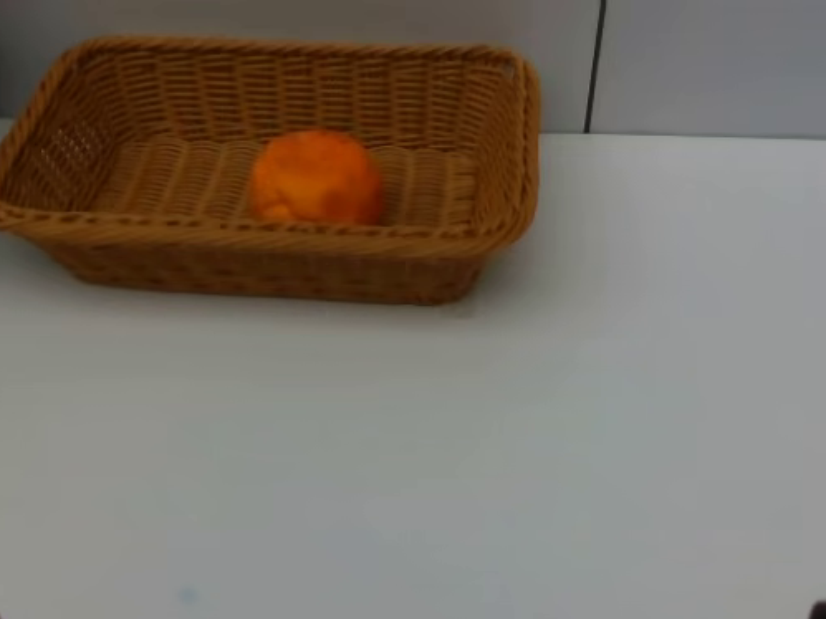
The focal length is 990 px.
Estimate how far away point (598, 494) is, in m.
0.469
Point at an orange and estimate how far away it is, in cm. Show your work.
Position in the image: (318, 177)
Edge pixels: (250, 177), (381, 177)
Apparent size = 381 - 250 = 131 px
Actual size ~ 7.2 cm
Distance from the camera = focal length * actual size / apparent size = 990 * 7.2 / 131 = 54.4 cm
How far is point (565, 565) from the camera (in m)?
0.442
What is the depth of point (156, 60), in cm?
63.4
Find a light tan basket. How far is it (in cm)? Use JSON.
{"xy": [247, 265], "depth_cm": 53.6}
